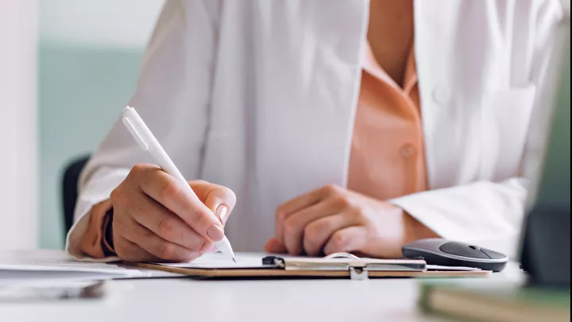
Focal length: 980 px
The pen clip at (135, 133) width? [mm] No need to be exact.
Around 5 millimetres across.
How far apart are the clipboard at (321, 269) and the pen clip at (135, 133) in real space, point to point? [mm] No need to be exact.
Just about 205 millimetres.
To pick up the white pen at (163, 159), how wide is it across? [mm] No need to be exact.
Somewhere near 11 millimetres.
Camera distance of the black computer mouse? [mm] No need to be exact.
Around 843 millimetres.
